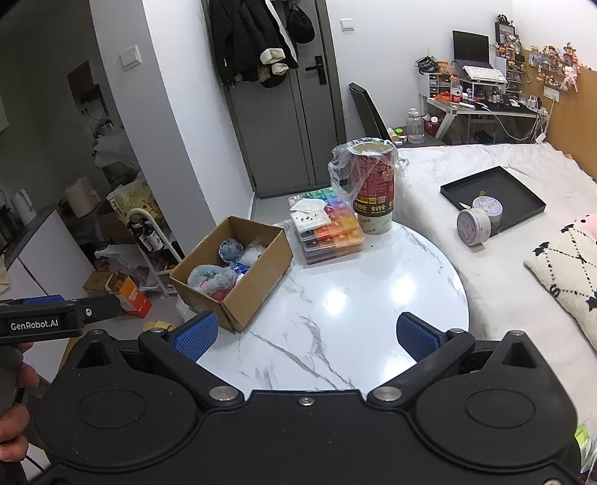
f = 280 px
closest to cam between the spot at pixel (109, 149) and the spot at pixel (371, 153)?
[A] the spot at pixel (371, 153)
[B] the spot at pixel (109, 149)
[A]
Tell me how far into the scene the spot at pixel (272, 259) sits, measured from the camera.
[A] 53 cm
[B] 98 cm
[A]
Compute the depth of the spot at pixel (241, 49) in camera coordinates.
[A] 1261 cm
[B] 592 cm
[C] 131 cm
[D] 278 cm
[C]
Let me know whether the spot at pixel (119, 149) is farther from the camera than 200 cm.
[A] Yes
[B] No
[B]
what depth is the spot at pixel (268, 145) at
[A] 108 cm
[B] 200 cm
[B]
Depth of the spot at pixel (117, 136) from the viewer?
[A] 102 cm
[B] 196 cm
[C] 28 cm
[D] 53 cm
[A]
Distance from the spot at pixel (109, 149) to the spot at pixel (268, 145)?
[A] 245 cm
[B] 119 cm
[B]
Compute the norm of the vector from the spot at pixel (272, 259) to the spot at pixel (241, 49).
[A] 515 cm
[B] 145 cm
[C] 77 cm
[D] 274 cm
[B]
